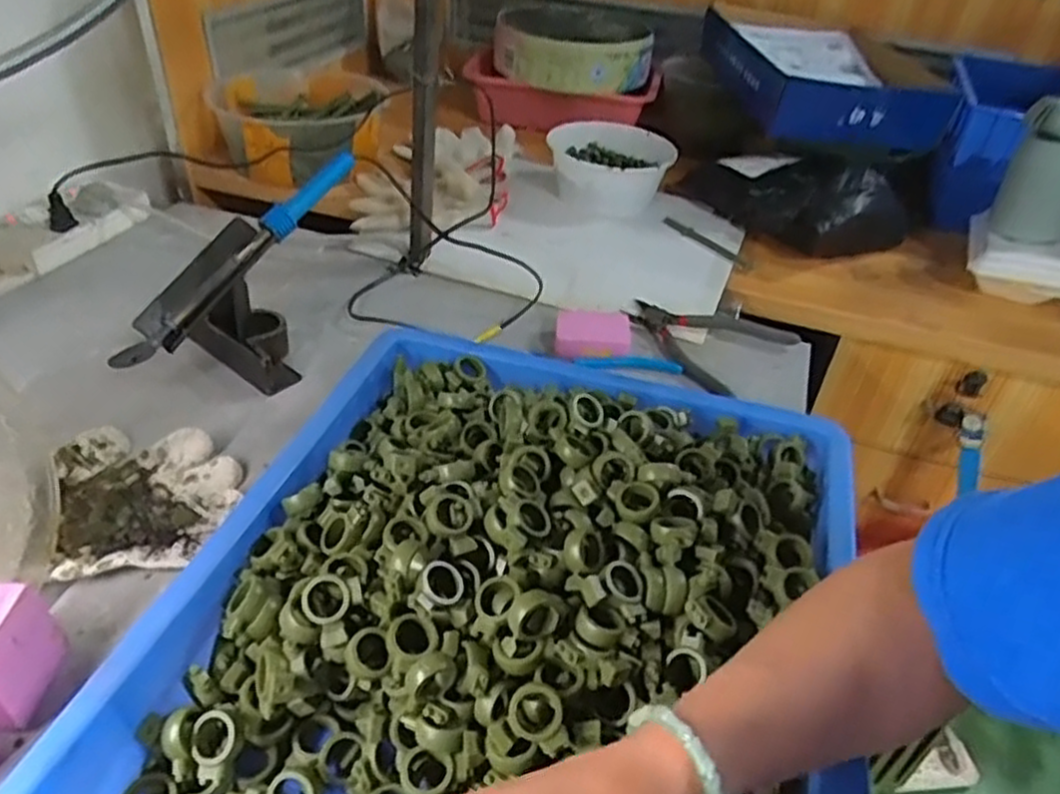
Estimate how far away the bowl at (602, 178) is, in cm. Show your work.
Opposite edges: (552, 160), (677, 160)
True span ≈ 17.3 cm
Span in the image = 677 - 552 = 125 px
Focal length ≈ 740 px
Distance from the camera = focal length × true span / span in the image = 740 × 17.3 / 125 = 102.4 cm
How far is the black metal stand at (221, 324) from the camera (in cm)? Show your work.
Opposite edges: (185, 267), (299, 381)
True span ≈ 14.4 cm
Span in the image = √((299 - 185)² + (381 - 267)²) = 161 px
Distance from the camera = focal length × true span / span in the image = 740 × 14.4 / 161 = 66.2 cm
